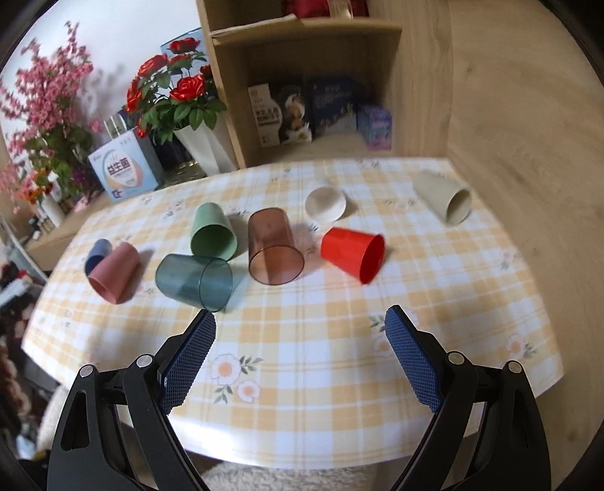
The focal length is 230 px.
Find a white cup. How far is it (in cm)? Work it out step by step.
Location: (325, 201)
Endpoints: (311, 218), (336, 187)
Apparent span = √((336 - 311)² + (218 - 187)²) = 40 px
Actual span ≈ 6.5 cm
Depth = focal length × actual span / apparent span = 230 × 6.5 / 40 = 37.4 cm
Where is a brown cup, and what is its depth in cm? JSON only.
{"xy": [275, 261], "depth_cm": 28.1}
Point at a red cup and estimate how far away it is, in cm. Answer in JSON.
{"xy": [357, 253], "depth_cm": 25.6}
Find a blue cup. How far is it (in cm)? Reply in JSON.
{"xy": [101, 249], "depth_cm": 34.4}
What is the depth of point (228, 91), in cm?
42.7
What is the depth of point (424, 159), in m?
0.497
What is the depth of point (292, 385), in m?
0.213
